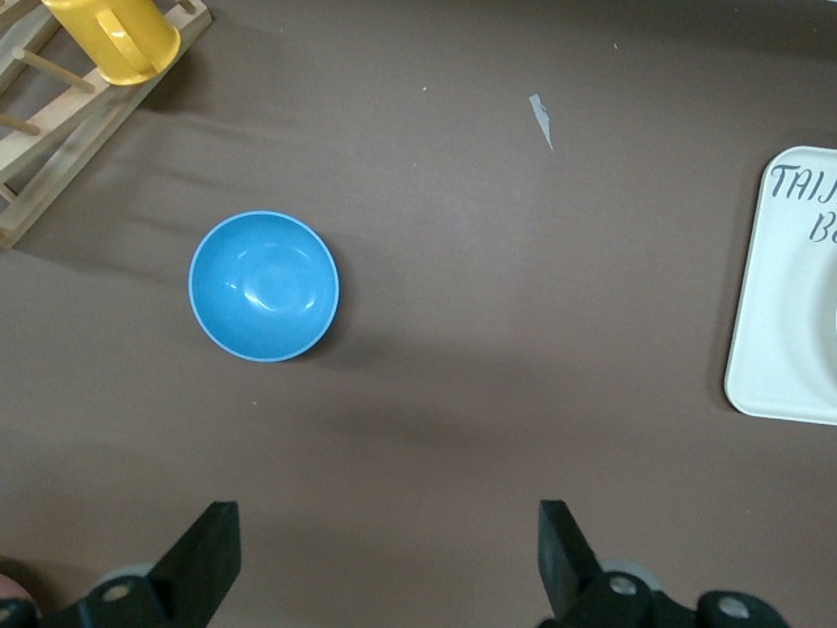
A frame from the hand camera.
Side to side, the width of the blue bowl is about 5.2 inches.
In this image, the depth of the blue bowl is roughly 19.3 inches.
